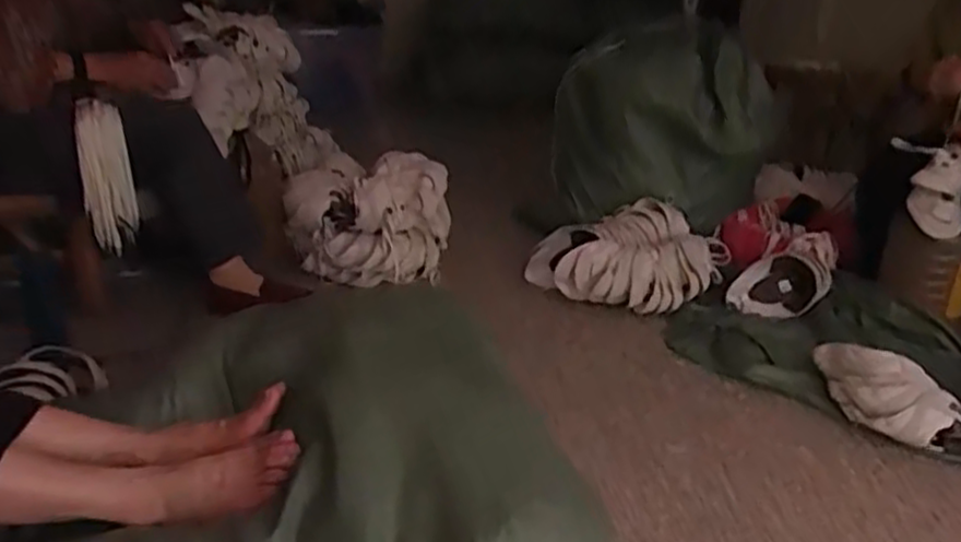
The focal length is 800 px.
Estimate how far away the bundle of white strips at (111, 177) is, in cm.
135.8
